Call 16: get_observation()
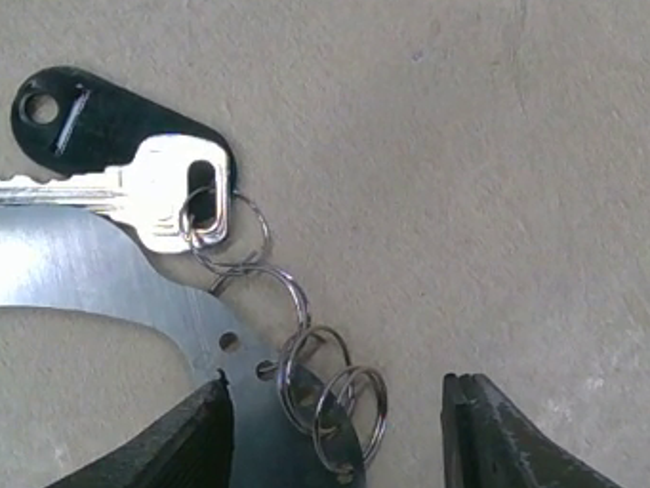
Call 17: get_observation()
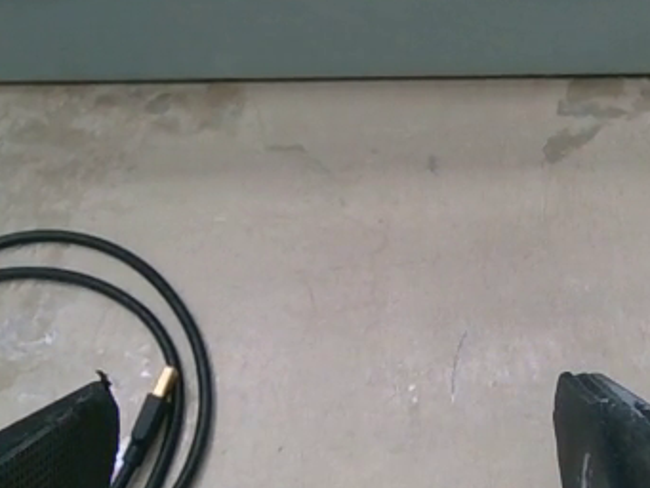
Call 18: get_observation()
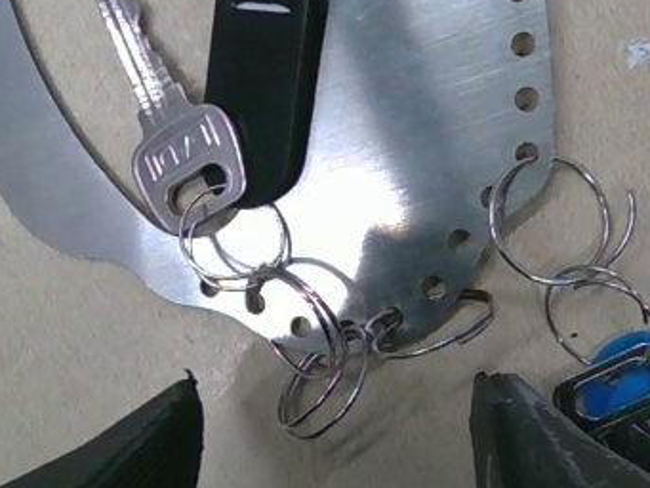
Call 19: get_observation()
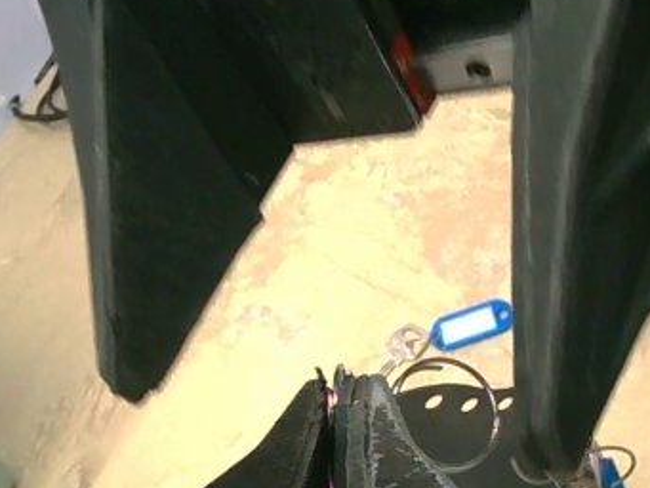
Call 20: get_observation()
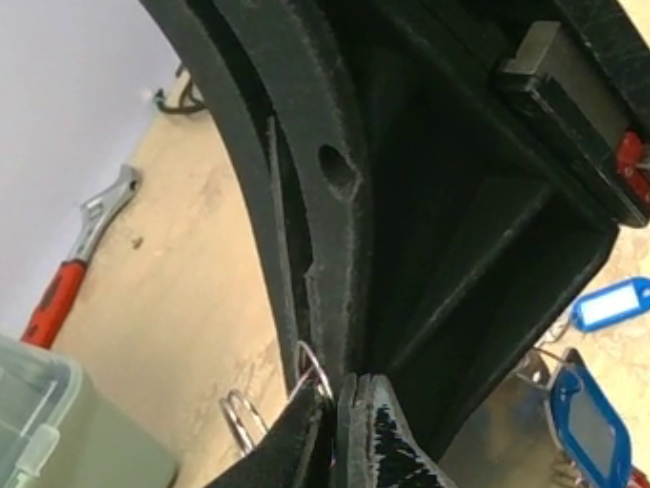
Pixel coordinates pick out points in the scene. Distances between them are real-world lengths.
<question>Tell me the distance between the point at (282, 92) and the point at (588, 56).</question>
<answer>About 0.051 m, straight-line.</answer>
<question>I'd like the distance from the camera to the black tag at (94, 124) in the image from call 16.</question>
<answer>Its depth is about 0.178 m.</answer>
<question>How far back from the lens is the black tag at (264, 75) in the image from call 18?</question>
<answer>I'd estimate 0.153 m.</answer>
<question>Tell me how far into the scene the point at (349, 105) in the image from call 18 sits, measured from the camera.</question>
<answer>0.152 m or so.</answer>
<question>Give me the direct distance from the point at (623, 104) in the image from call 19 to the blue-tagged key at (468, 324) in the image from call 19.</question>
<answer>Looks like 0.345 m.</answer>
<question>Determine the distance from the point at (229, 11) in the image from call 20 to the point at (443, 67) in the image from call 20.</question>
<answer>My estimate is 0.034 m.</answer>
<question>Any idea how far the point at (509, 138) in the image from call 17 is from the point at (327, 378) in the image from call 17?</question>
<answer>It's about 0.146 m.</answer>
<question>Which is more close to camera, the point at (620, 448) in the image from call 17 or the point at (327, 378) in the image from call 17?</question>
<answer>The point at (620, 448) in the image from call 17, it seems.</answer>
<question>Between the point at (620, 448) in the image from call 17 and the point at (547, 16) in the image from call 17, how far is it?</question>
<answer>Around 0.275 m, point to point.</answer>
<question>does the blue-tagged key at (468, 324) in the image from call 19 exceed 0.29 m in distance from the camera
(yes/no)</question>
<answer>Yes.</answer>
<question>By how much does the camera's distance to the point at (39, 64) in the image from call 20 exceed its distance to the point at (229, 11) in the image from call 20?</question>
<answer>Something like 0.741 m.</answer>
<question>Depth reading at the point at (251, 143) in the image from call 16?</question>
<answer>It's roughly 0.182 m from the lens.</answer>
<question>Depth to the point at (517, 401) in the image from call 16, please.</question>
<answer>Close to 0.183 m.</answer>
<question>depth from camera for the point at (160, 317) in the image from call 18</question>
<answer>0.166 m from the camera.</answer>
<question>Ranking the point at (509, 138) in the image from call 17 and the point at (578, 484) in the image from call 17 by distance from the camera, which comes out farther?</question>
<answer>My answer is the point at (509, 138) in the image from call 17.</answer>
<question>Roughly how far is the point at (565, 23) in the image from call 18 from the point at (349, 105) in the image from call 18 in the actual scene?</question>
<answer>roughly 0.042 m</answer>
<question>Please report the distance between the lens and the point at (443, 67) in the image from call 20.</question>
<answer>The point at (443, 67) in the image from call 20 sits about 0.126 m away.</answer>
